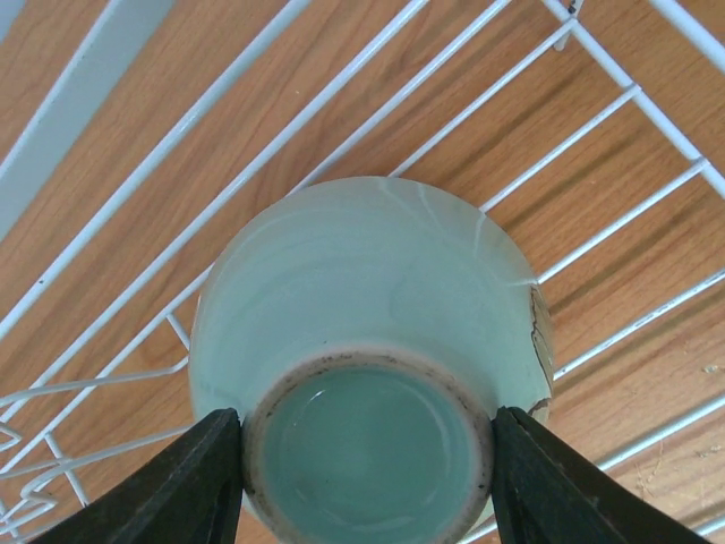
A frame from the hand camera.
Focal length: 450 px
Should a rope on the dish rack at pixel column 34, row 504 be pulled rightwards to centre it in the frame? Yes
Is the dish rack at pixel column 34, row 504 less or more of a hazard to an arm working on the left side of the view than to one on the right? More
